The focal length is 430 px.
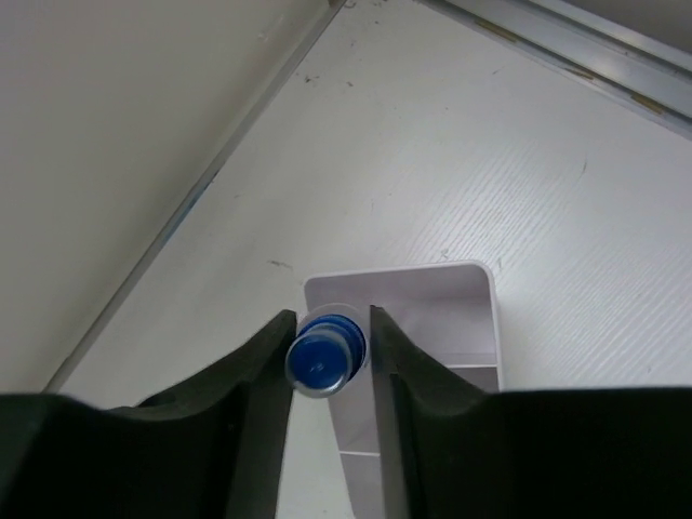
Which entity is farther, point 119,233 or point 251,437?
point 119,233

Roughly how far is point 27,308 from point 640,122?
53.8 centimetres

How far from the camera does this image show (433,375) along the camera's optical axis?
87mm

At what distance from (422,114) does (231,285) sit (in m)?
0.231

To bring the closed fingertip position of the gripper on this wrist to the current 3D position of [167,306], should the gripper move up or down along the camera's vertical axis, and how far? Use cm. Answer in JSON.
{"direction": "down", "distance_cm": 2.5}

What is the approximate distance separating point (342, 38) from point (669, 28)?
0.865ft

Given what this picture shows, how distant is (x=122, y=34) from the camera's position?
30.9 cm

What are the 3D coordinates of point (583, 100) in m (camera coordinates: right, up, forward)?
(0.177, 0.122, 0.318)

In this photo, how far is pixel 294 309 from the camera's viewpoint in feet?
1.233

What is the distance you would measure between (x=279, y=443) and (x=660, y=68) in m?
0.377

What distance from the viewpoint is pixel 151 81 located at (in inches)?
13.71

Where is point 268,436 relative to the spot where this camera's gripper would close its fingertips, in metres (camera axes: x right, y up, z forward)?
(-0.014, -0.022, -0.048)

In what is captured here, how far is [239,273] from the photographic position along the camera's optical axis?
0.403 meters

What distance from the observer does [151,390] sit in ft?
1.370

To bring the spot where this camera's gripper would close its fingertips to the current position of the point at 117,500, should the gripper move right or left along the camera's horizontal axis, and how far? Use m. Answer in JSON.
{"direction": "left", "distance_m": 0.019}

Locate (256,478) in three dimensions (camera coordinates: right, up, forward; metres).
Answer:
(-0.019, -0.045, 0.089)

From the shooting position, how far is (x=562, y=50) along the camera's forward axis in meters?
0.345

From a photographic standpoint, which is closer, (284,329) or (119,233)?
(284,329)

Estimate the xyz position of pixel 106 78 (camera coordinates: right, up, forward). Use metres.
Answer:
(-0.183, 0.140, 0.320)

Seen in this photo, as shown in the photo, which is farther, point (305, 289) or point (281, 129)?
point (281, 129)

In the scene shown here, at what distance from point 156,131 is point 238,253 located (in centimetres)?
13.1

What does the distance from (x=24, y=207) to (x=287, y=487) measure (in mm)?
310

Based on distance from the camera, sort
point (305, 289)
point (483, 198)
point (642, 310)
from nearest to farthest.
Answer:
1. point (305, 289)
2. point (642, 310)
3. point (483, 198)

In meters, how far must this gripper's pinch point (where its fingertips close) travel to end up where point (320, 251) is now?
0.229

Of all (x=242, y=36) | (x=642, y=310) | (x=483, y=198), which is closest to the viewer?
(x=642, y=310)

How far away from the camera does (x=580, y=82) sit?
1.057ft

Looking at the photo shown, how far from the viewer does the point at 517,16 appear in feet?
1.196
